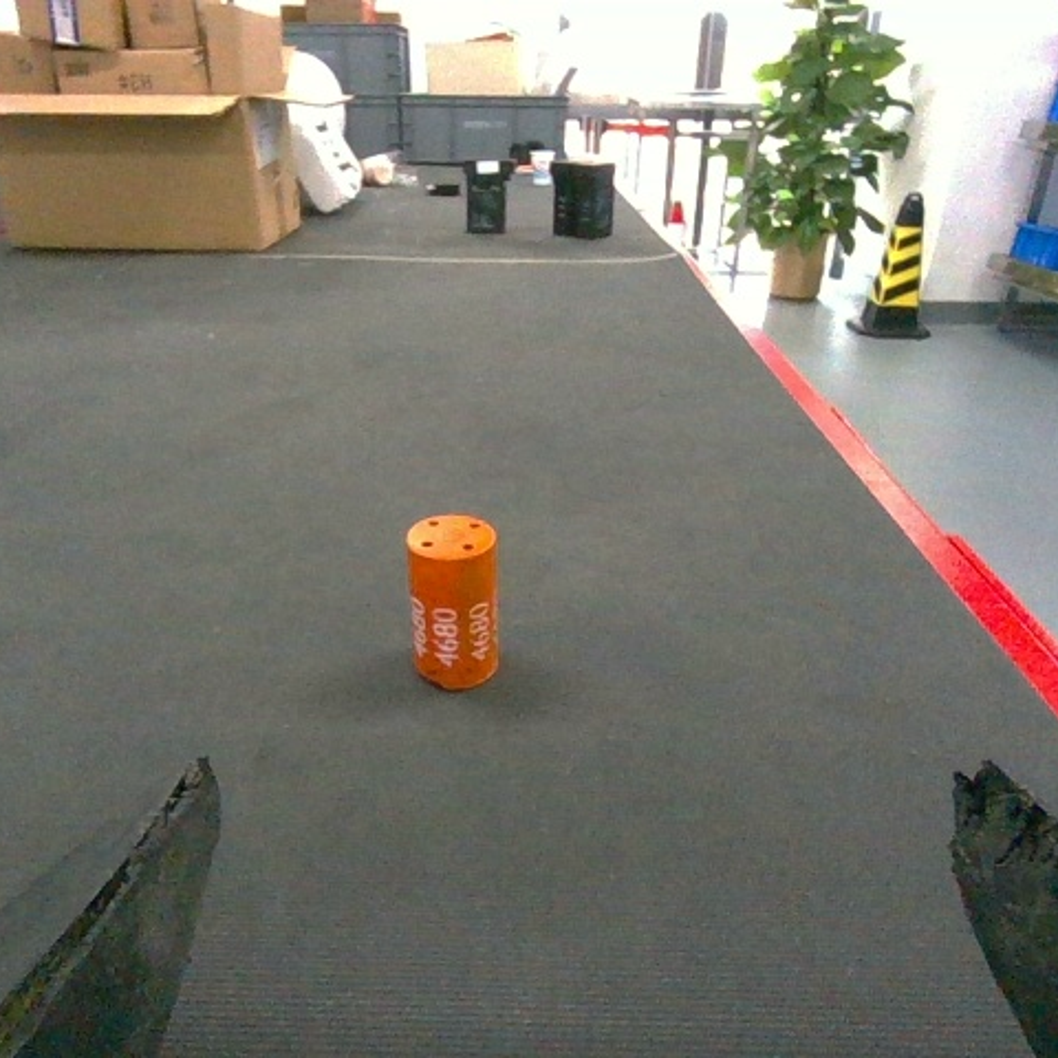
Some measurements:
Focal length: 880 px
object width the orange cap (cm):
4.2
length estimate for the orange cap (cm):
8.9
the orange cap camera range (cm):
42.5
